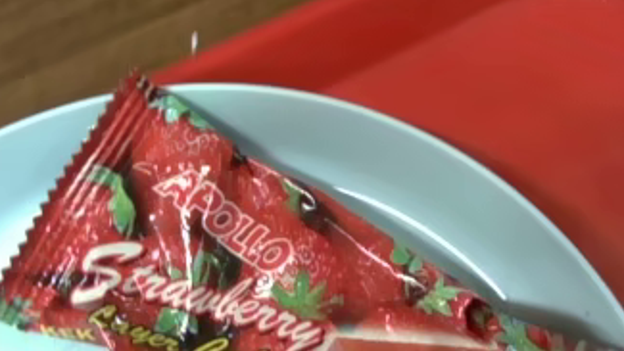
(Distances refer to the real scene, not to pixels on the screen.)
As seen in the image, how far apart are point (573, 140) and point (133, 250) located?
3.95 inches

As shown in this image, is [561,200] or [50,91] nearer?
[561,200]

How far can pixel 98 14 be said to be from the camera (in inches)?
7.03

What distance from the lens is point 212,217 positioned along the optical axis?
0.12 metres

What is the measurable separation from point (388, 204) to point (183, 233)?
0.04 metres

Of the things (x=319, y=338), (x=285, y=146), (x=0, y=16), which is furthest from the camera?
(x=0, y=16)

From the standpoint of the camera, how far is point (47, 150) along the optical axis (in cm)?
14.1

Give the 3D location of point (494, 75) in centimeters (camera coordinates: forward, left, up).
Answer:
(15.3, -4.5, 2.5)

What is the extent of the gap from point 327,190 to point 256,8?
0.212 feet

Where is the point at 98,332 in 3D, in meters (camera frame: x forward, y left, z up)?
(0.117, 0.039, -0.029)

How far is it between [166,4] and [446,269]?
10.7cm

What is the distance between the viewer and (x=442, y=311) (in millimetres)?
106

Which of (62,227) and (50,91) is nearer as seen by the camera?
(62,227)

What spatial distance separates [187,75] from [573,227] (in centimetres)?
9.5

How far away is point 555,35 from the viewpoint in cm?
15.5

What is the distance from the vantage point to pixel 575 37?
0.506 ft

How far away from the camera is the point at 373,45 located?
0.518ft

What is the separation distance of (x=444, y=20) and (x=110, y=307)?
0.10m

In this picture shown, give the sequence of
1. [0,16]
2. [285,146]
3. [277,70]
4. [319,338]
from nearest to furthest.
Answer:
1. [319,338]
2. [285,146]
3. [277,70]
4. [0,16]

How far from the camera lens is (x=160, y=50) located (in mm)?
171

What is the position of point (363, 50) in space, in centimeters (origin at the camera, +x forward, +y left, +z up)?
(15.8, -1.3, 3.0)

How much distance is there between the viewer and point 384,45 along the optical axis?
6.24 inches
